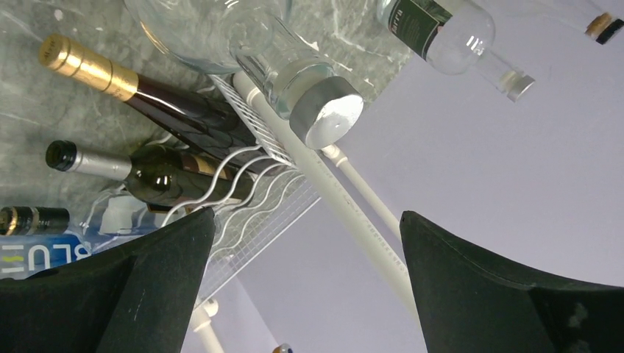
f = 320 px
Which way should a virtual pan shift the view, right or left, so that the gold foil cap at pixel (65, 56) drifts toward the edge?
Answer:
Right.
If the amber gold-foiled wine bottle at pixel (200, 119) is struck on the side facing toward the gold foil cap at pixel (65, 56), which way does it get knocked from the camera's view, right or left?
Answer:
Right.
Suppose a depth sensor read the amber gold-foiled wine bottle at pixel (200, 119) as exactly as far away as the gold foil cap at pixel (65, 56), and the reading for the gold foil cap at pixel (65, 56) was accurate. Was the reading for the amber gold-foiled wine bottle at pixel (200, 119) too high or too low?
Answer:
Too low.
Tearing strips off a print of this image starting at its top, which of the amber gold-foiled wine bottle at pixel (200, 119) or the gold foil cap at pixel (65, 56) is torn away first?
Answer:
The gold foil cap.
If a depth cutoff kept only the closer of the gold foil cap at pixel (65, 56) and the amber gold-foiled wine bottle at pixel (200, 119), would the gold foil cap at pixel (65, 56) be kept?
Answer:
Yes.
